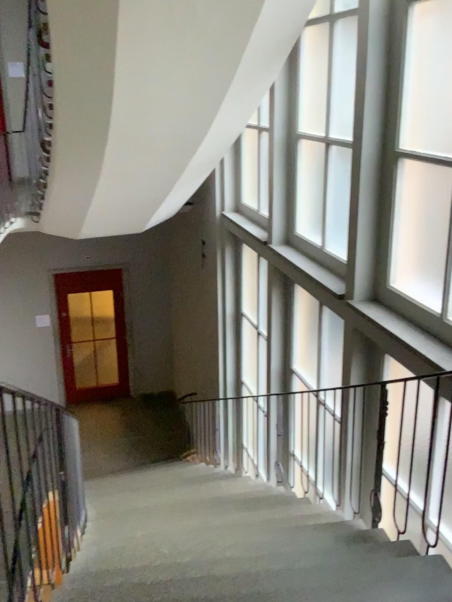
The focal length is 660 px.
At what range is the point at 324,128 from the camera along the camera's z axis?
4216 millimetres

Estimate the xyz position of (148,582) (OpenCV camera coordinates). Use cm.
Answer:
(-32, 115, 271)

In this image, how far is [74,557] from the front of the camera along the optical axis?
328 cm

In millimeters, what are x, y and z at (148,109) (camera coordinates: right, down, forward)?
(-533, -1320, 4488)

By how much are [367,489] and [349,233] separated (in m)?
1.56

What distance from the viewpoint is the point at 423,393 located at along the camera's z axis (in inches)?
114

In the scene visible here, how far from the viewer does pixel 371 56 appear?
12.6 feet

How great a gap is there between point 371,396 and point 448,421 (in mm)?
1080

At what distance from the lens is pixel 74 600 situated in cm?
250

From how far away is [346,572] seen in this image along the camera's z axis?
2690 millimetres

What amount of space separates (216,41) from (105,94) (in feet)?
2.74

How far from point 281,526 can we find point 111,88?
2857 mm

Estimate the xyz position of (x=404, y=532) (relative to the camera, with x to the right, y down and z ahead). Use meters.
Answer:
(0.82, 1.06, 3.06)

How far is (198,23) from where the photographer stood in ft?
11.7

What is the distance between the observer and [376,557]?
9.60ft

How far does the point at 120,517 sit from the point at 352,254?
2.30m

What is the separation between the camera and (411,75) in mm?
3846
